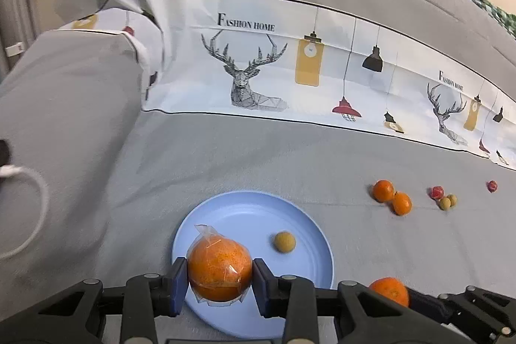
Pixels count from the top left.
**Question:** Ranking the plastic-wrapped orange at (220,265) and the blue plate by distance from the camera, which comes out farther? Format: JSON
**Answer:** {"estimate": "blue plate"}

**Question:** Would a 0.8 in slot accommodate the plastic-wrapped orange at (220,265) widthwise? Format: JSON
**Answer:** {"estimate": false}

**Question:** Give the 3D distance separating the blue plate at (247,216) and the plastic-wrapped orange at (220,265). [inches] Format: JSON
**Answer:** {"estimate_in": 9.7}

